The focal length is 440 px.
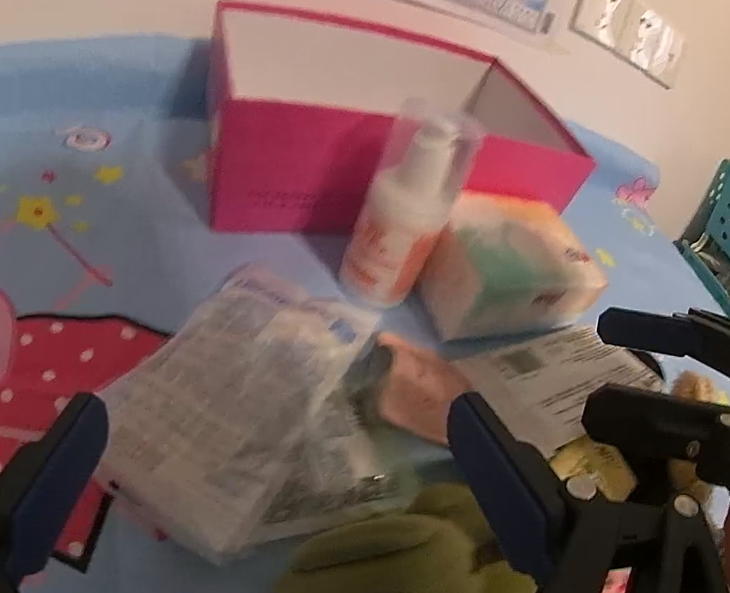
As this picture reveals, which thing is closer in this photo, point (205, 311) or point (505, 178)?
point (205, 311)

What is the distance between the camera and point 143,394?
15.6cm

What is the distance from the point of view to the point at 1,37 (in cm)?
25.3

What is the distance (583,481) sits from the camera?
77 mm

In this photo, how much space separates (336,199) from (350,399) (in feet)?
0.41

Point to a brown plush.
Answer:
(699, 387)

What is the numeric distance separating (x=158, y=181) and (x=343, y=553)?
262mm

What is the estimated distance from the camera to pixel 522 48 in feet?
1.40

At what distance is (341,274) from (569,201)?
0.21m

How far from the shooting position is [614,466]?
0.20 m

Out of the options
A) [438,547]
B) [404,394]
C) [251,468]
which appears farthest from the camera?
[404,394]

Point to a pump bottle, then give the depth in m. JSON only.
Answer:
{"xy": [393, 231], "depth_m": 0.220}

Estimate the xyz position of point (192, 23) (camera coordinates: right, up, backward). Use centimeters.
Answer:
(-14.6, 25.3, -32.2)

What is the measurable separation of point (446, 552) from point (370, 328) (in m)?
0.13

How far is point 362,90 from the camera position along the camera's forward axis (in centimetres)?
38.8

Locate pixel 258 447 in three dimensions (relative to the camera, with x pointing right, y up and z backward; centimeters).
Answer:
(-3.8, -5.7, -15.4)

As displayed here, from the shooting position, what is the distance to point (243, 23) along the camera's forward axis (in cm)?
29.9

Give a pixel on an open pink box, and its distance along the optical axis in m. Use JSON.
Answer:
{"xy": [329, 167], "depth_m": 0.242}

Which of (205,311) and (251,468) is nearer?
(251,468)

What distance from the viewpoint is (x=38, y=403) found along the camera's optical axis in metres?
0.15
